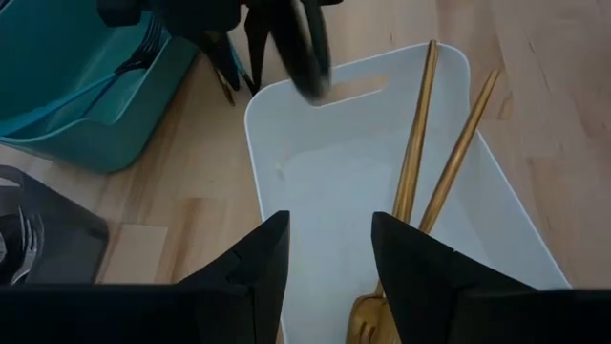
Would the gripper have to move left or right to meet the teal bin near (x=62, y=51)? left
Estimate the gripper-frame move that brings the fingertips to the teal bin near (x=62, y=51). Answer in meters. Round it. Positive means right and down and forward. [-0.27, -0.07, 0.26]
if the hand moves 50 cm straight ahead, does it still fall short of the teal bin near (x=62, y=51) no
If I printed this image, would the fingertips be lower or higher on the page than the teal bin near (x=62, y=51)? lower
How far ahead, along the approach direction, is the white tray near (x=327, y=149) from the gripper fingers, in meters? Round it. 0.15
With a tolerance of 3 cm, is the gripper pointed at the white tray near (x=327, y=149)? yes
